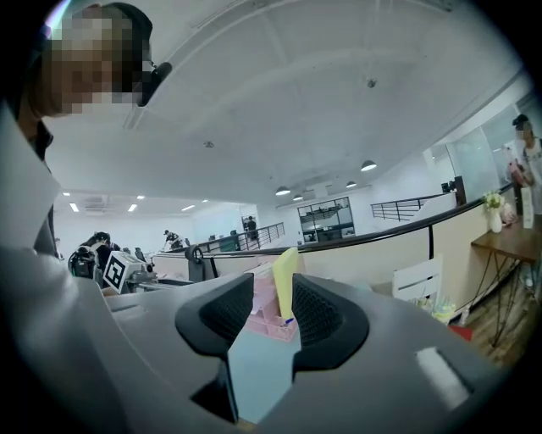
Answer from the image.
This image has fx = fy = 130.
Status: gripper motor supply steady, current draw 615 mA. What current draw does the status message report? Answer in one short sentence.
The reported current draw is 615 mA.
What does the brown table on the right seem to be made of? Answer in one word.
Wood
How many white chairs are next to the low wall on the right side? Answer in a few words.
Just one chair.
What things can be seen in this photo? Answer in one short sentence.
There is a black gripper, a pink and yellow item, a white chair, a table with a plant, railings, ceiling lights and a couple of people.
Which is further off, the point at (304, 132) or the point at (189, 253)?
the point at (304, 132)
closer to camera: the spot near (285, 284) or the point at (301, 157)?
the spot near (285, 284)
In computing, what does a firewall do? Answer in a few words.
Filters network traffic.
